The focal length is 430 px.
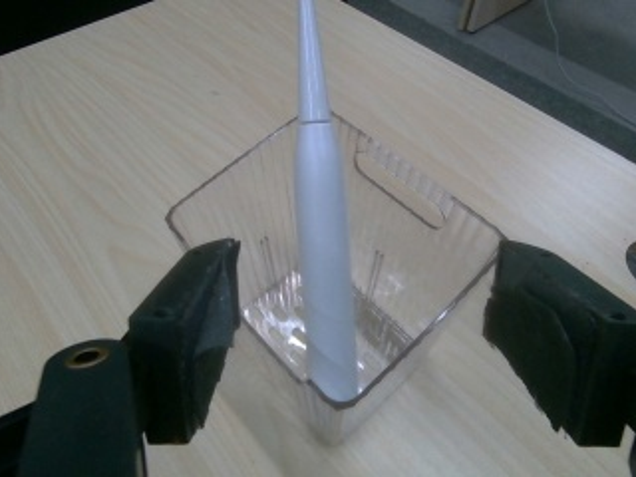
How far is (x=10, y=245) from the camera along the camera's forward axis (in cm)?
29.8

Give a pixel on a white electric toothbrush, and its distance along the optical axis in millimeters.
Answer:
[322,247], 196 millimeters

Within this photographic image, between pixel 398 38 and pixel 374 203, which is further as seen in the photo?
pixel 398 38

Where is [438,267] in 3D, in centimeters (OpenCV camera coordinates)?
(5.6, 1.3, 20.2)

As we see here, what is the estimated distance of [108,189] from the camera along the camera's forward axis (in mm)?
326

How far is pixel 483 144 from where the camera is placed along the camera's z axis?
0.355 m

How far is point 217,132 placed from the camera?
36.2 centimetres

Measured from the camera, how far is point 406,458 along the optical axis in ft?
0.734

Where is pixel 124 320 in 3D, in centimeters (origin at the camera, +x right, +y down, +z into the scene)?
(-11.9, 5.1, 26.6)

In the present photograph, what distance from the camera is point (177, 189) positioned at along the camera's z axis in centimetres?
32.5

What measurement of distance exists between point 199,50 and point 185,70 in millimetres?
33

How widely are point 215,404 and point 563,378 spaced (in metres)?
0.204

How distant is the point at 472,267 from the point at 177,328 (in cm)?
14.5

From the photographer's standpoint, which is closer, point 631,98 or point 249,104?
point 249,104

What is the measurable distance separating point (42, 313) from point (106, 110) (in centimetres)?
19.0

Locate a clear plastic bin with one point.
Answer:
(422, 239)

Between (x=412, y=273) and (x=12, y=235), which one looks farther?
(x=12, y=235)

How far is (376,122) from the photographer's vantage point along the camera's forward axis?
369mm

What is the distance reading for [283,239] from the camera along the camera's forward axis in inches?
10.04
